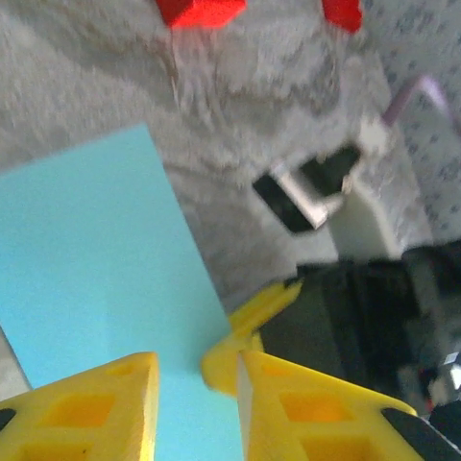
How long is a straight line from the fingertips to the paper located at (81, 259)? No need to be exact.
approx. 12 cm
